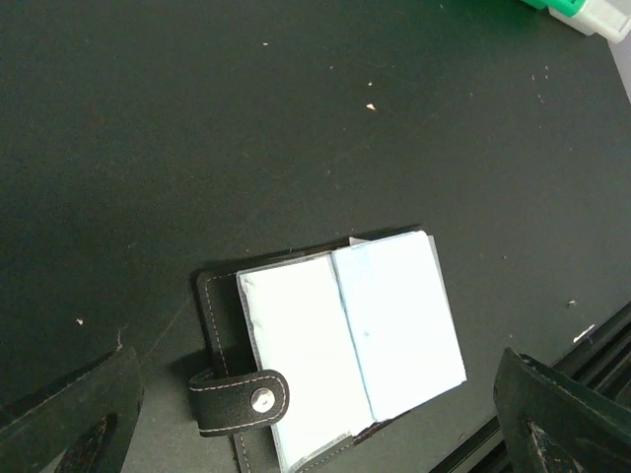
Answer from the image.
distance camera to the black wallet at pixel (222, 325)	175 mm.
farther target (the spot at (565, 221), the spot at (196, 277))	The spot at (565, 221).
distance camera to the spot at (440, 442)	230 mm.
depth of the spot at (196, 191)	184 mm.
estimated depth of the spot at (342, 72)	251 mm.
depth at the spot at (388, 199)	249 mm.
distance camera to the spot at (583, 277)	361 mm.
